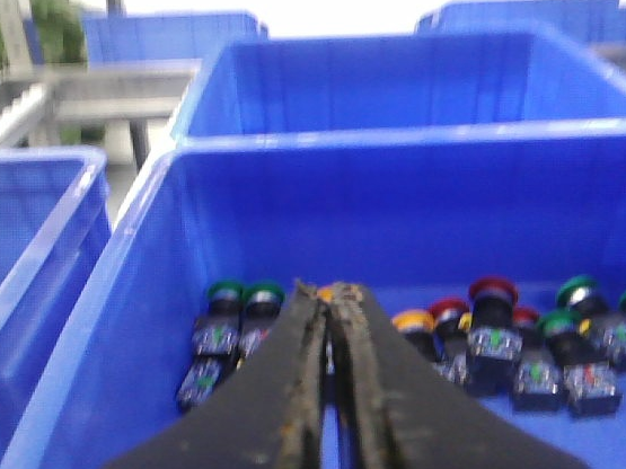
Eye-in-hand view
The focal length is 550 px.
Input: Distance from the spot at (149, 277) to the spot at (194, 50), in cm?
Output: 117.7 centimetres
Input: In this picture, how far from the camera is the spot at (149, 277), in cm?
Output: 36.7 centimetres
Input: Please tell me whether the spot at (545, 368) or the spot at (245, 435) is farther from the camera.
Output: the spot at (545, 368)
Input: Which one is closer up, the spot at (194, 50) or the spot at (159, 336)?
Output: the spot at (159, 336)
Input: Let me know the depth of the spot at (520, 399). I need it in cm.
Output: 41.3 centimetres
